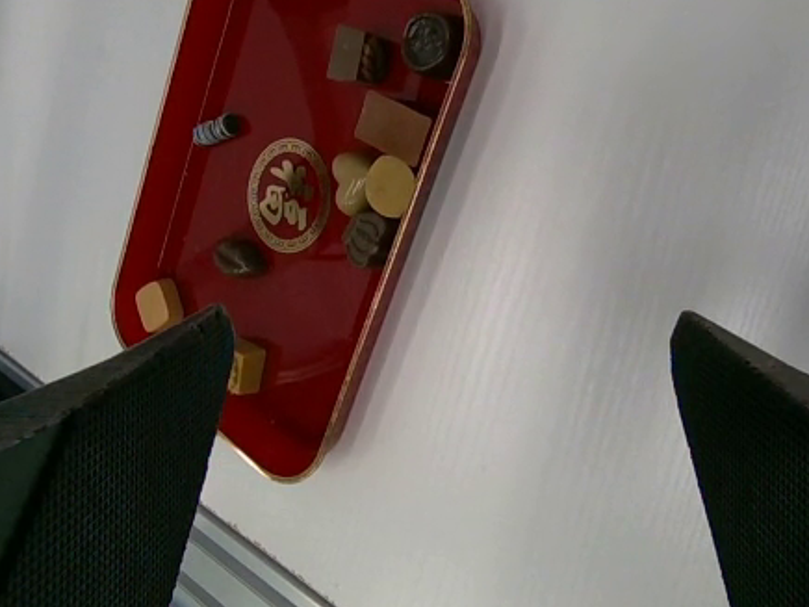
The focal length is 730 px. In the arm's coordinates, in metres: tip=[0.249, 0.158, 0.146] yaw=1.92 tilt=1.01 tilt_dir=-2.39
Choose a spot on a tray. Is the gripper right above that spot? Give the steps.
Tray: pixel (305, 336)
Going straight down, the gripper lands at: (650, 297)
Offset right in the picture ≈ -0.167 m
Offset up in the picture ≈ -0.025 m
Picture right, in the arm's axes = (cos(yaw), sin(yaw)) = (cos(1.92), sin(1.92)) = (-0.342, 0.940)
Picture up, in the arm's axes = (-sin(yaw), cos(yaw)) = (-0.940, -0.342)
Move = offset right × picture right + offset up × picture up = -0.167 × (-0.342, 0.940) + (-0.025) × (-0.940, -0.342) = (0.081, -0.148) m
Target = tip + move = (0.249, 0.158) + (0.081, -0.148) = (0.330, 0.010) m
Length of the move = √(0.081² + (-0.148)²) = 0.169 m
Lined up (within 0.02 m)? 0.169 ≥ 0.02, so no
